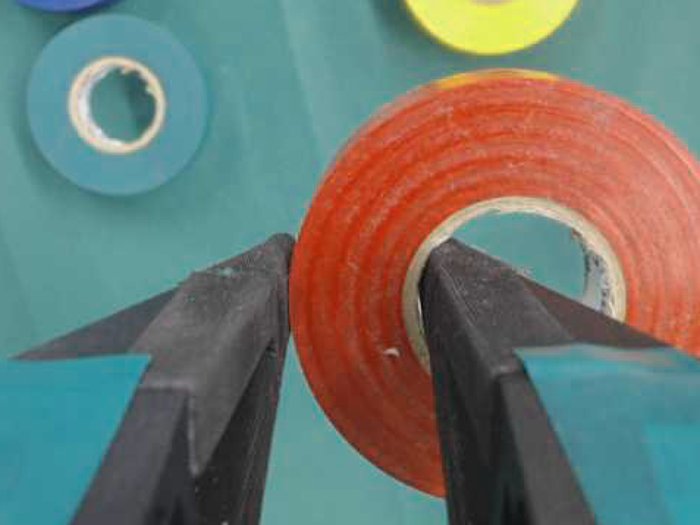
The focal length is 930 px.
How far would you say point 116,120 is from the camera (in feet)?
1.270

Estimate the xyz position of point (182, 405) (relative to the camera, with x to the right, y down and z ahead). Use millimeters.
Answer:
(-16, 14, 89)

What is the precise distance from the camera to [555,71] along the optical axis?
38.7cm

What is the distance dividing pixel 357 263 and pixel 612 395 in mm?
67

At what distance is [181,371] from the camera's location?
9.4 cm

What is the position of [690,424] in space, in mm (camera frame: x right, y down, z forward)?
(28, 13, 78)

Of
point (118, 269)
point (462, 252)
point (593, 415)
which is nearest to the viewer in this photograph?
point (593, 415)

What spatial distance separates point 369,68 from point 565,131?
0.842 ft

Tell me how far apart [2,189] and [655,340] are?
0.337 metres

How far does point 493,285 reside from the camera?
0.127 metres

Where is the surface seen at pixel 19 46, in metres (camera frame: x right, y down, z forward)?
(-0.137, -0.090, 0.383)

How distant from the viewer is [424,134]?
0.140 meters

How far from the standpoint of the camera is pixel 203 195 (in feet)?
1.289

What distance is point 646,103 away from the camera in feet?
1.275

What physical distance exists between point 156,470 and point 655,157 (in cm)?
9.3

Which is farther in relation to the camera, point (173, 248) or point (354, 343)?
point (173, 248)

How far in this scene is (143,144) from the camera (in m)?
0.371

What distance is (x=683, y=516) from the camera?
67 mm

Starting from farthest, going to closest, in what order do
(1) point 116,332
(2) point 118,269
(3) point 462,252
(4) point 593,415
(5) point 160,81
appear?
(2) point 118,269
(5) point 160,81
(3) point 462,252
(1) point 116,332
(4) point 593,415

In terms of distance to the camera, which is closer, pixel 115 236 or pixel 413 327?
pixel 413 327

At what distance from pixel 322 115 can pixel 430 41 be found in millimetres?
54

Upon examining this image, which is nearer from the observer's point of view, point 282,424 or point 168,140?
point 168,140

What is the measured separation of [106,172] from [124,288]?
0.053 m
